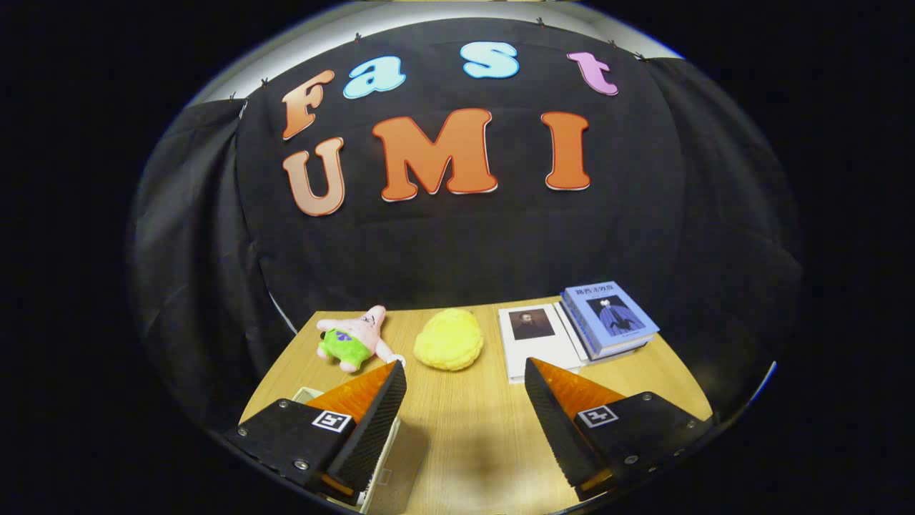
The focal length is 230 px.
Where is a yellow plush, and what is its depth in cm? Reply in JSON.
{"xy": [449, 338], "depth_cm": 46.3}
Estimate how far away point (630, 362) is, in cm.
39.2
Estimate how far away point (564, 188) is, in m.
0.642
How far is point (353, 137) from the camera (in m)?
0.581
